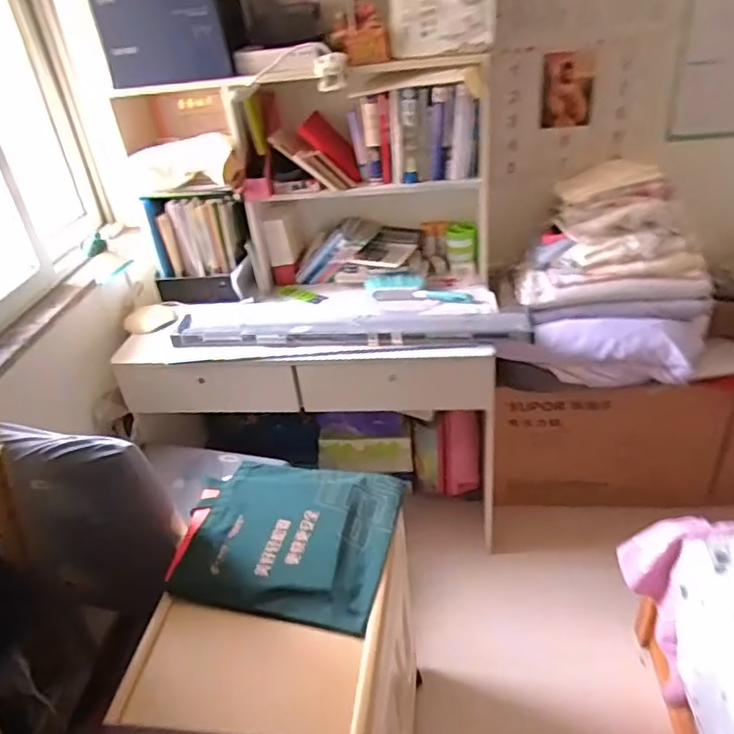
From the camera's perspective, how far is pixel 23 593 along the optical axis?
1070 mm

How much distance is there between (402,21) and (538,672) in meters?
1.70

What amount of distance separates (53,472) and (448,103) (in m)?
1.22

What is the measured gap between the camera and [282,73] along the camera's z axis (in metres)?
1.46

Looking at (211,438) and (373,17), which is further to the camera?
(211,438)

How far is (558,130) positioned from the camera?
1726 millimetres

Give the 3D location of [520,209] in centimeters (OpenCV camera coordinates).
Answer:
(47.7, -48.9, 185.4)

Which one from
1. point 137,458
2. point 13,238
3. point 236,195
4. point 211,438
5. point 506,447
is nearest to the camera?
point 137,458

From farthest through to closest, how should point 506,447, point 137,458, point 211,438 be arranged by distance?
point 211,438 → point 506,447 → point 137,458

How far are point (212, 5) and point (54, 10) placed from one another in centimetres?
58.5

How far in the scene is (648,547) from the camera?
1384 mm

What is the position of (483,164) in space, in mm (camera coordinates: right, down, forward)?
(304, -529, 1562)

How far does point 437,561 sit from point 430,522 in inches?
4.75

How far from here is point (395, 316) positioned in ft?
4.95

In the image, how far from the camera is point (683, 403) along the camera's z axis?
167.4 cm

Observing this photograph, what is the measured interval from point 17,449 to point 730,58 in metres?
2.03

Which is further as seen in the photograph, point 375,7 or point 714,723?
point 375,7

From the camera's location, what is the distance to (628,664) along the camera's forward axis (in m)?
1.55

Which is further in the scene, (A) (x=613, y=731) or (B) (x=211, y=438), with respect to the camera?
(B) (x=211, y=438)

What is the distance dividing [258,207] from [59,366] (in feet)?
2.22

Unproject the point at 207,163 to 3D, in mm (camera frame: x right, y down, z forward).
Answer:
(-441, -562, 1646)

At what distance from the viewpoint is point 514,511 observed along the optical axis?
1.74 m

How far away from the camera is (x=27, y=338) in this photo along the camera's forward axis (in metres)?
1.39
